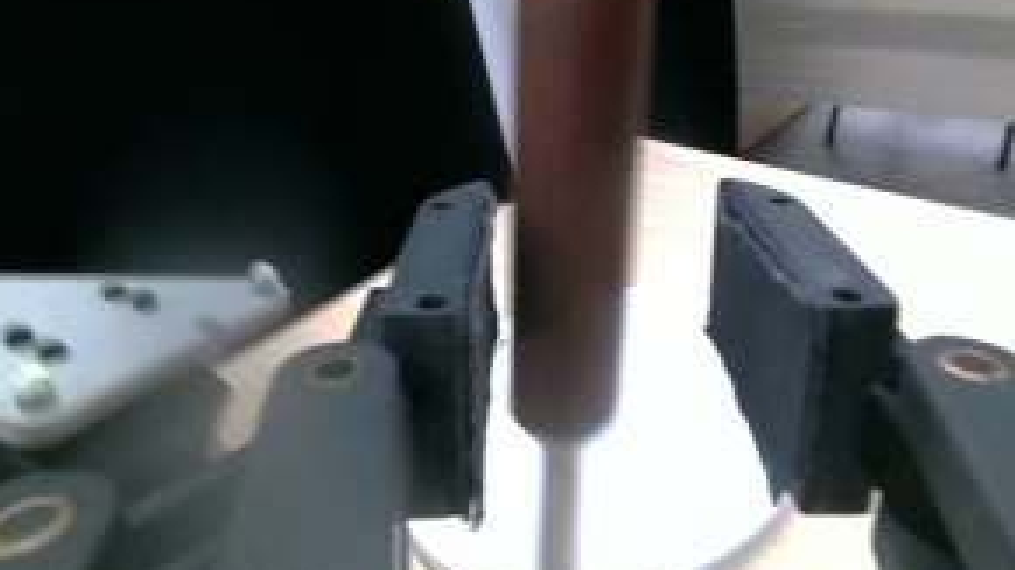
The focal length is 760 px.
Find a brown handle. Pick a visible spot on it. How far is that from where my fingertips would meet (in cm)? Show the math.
Where the fingertips would meet: at (598, 243), depth ≈ 11.2 cm
Brown handle: at (586, 96), depth ≈ 8.8 cm
Forward = object depth - fingertip depth = 8.8 - 11.2 = -2.4 cm
Right of the fingertips ≈ -0.3 cm
Down from the fingertips ≈ -1.8 cm
Distance = √(forward² + right² + down²) = √((-2.4)² + (-0.3)² + (-1.8)²) = 3.0 cm
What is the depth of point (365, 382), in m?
0.068
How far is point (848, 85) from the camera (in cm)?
157.1
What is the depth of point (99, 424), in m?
0.151
